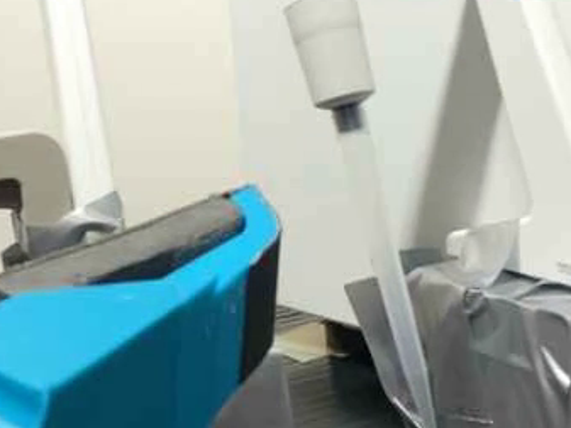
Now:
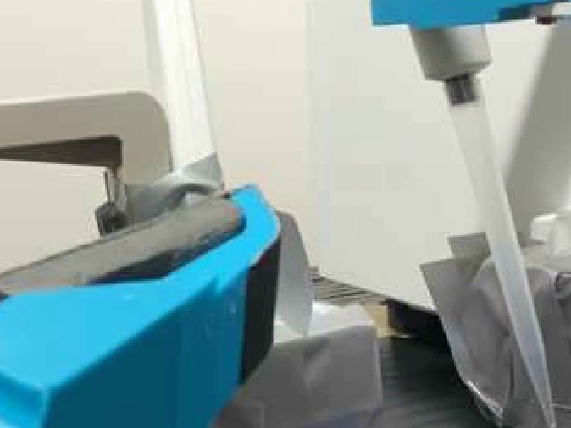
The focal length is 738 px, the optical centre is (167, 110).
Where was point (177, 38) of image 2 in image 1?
[75, 77]
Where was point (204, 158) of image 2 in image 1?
[104, 195]
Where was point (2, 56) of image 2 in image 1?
out of view
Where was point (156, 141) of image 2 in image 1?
[56, 181]
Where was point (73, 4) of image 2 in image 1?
[11, 36]
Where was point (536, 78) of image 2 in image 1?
[443, 98]
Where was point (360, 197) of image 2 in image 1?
[291, 219]
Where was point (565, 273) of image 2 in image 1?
[471, 288]
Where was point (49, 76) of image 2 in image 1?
out of view
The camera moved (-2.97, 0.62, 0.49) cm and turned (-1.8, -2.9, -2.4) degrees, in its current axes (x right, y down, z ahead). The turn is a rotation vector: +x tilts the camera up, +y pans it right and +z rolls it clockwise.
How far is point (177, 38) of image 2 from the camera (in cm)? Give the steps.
Same point in image 1: (75, 77)
Lens distortion: small
Corrected for the turn = (75, 77) rotated by (1.8, 2.9, 2.4) degrees = (115, 51)
Disparity in x = 115 - 177 = -62 px
Pixels from centre = 115 - 167 = -52 px
Depth = (focal length · move right - pixels from centre · move ahead) / disparity = (738 · (-2.97) - (-52) · 0.49) / (-62) = (-2191.86 - (-25.48)) / (-62) = -2166.38 / (-62) = 34.9 cm
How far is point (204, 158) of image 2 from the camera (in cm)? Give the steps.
Same point in image 1: (104, 195)
Lens distortion: small
Corrected for the turn = (104, 195) rotated by (1.8, 2.9, 2.4) degrees = (139, 169)
Disparity in x = 139 - 204 = -65 px
Pixels from centre = 139 - 167 = -28 px
Depth = (focal length · move right - pixels from centre · move ahead) / disparity = (738 · (-2.97) - (-28) · 0.49) / (-65) = (-2191.86 - (-13.72)) / (-65) = -2178.14 / (-65) = 33.5 cm
